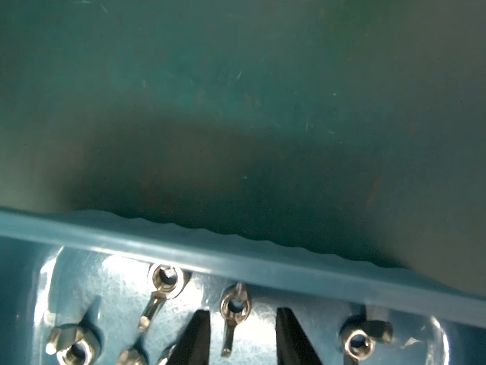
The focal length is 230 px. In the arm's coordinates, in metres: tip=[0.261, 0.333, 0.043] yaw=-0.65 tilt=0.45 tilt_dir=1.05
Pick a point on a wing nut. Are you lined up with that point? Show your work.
Wing nut: pixel (233, 307)
Spot straight below the gripper: (239, 301)
Offset right in the image ≈ -0.004 m
Offset up in the image ≈ -0.005 m
Image right, in the arm's axes = (cos(yaw), sin(yaw)) = (cos(-0.65), sin(-0.65)) = (0.796, -0.605)
Image up, in the arm's axes = (-sin(yaw), cos(yaw)) = (0.605, 0.796)
Move = offset right × image right + offset up × image up = -0.004 × (0.796, -0.605) + (-0.005) × (0.605, 0.796) = (-0.006, -0.002) m
Target = tip + move = (0.261, 0.333) + (-0.006, -0.002) = (0.255, 0.331) m
Length of the move = √((-0.006)² + (-0.002)²) = 0.006 m
Lined up (within 0.02 m)? 0.006 < 0.02, so yes
